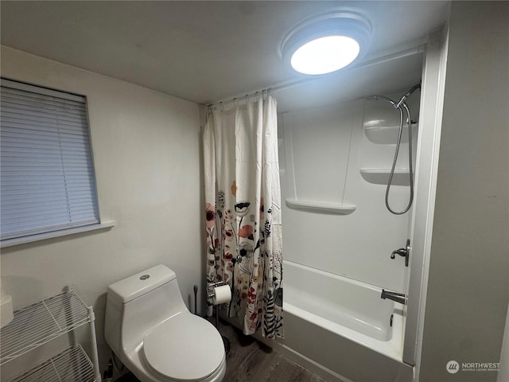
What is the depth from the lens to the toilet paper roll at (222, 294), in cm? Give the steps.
Edge pixels: (222, 285), (222, 304)
Physical span across the view ≈ 15.3 cm
Apparent span = 304 − 285 = 19 px
Focal length ≈ 200 px
Depth = focal length × physical span / apparent span = 200 × 15.3 / 19 = 161.1 cm
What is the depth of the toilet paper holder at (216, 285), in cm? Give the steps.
Edge pixels: (207, 296), (226, 283)
Physical span across the view ≈ 20.0 cm
Apparent span = √((226 − 207)² + (296 − 283)²) = 23 px
Depth = focal length × physical span / apparent span = 200 × 20.0 / 23 = 173.9 cm
